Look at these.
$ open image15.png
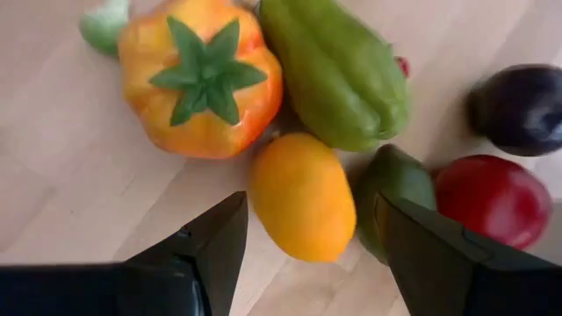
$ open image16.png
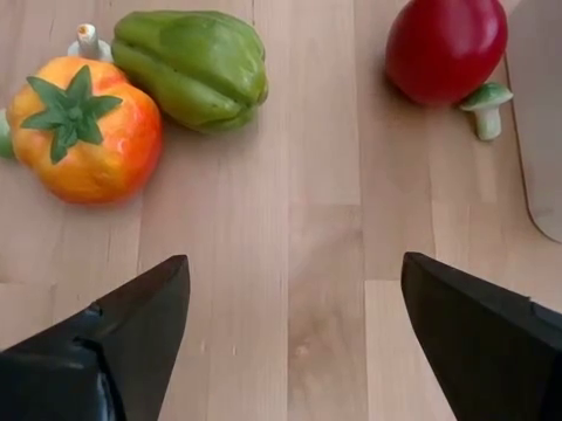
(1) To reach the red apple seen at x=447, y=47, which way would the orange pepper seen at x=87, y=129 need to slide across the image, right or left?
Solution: Right
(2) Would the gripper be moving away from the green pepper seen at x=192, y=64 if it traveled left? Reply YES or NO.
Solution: NO
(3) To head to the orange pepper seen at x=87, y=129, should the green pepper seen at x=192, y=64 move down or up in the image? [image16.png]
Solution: Down
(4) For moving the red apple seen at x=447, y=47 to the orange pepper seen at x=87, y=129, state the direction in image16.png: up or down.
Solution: Down
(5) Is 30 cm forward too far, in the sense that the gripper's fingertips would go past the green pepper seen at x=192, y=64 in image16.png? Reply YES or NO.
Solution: YES
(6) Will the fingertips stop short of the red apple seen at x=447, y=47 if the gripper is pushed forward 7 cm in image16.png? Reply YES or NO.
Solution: YES
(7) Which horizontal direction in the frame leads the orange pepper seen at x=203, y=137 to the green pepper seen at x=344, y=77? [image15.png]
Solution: Right
